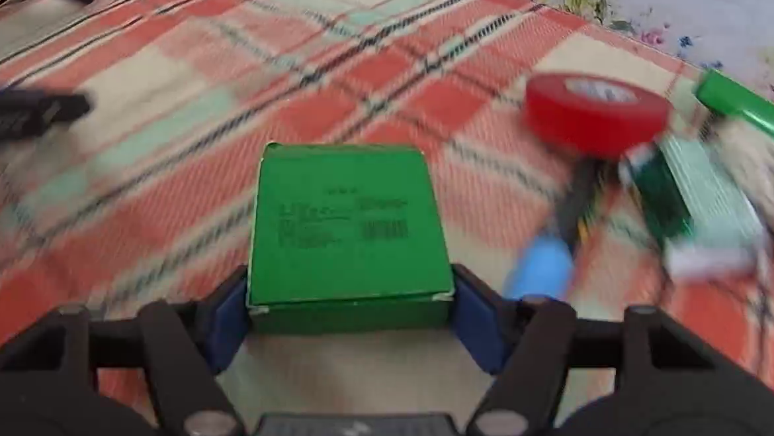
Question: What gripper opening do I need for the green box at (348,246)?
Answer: Approximately 51 mm.

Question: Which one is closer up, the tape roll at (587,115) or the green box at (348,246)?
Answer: The green box.

